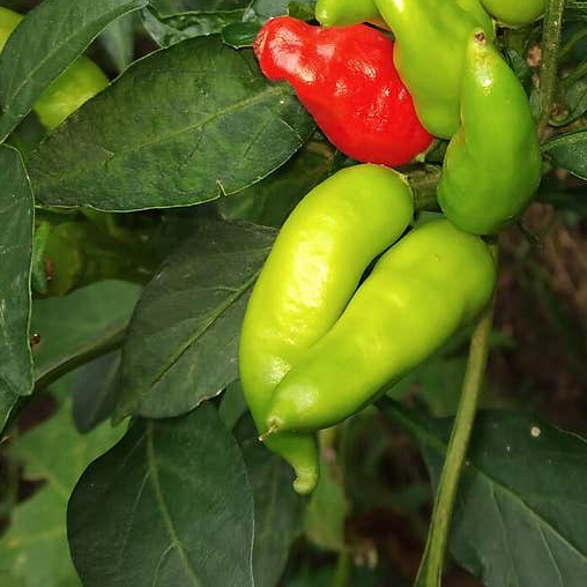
- closer to camera (the large green leaf at (x=578, y=558) vs the green chili pepper at (x=314, y=287)): The green chili pepper.
- the ripe red pepper at (x=346, y=87) vs the spot at pixel (x=495, y=462) farther: The spot at pixel (x=495, y=462).
- range to the chili pepper cluster at (x=394, y=98): 296 mm.
- estimated depth of the spot at pixel (x=206, y=131): 306 mm.
